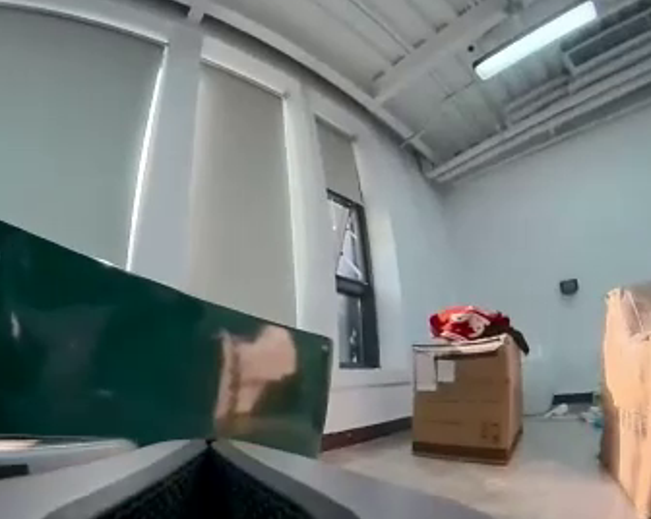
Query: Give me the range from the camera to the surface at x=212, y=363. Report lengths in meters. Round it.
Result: It's 0.44 m away.
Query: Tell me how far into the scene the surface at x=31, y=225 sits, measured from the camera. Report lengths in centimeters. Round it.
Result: Approximately 78 cm.
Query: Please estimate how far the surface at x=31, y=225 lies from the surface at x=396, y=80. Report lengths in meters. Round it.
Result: Estimated: 2.85 m.
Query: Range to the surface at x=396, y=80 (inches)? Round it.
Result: About 99 in.
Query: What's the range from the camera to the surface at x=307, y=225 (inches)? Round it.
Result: 74 in from the camera.
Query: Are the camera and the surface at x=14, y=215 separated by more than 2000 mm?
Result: no
